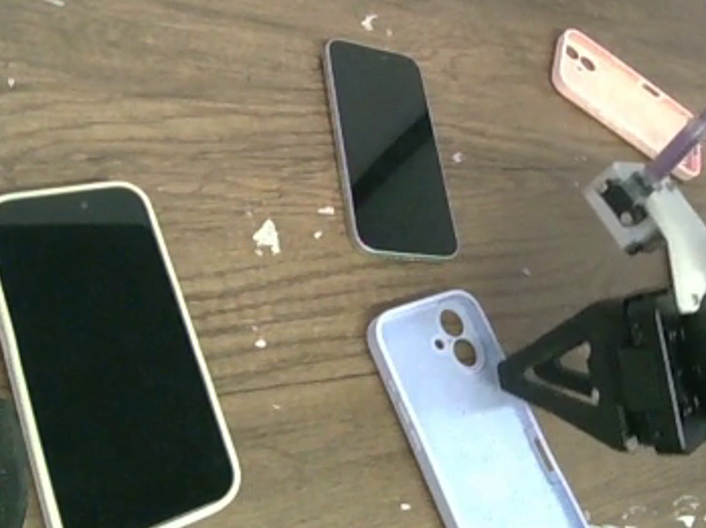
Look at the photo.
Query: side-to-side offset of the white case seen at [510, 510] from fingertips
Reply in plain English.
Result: 6.7 cm right to line up with the white case seen at [510, 510].
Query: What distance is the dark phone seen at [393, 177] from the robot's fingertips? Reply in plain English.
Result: Around 37.8 cm to the dark phone seen at [393, 177].
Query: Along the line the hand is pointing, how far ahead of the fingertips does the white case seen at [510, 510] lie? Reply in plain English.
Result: 21.3 cm more.
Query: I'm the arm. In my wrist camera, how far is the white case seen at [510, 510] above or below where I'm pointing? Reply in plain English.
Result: Approximately 25.7 cm down.
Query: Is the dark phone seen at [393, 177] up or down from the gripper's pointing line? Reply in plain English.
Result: To aim directly at the dark phone seen at [393, 177], the end effector must shift, in its own frame, down.
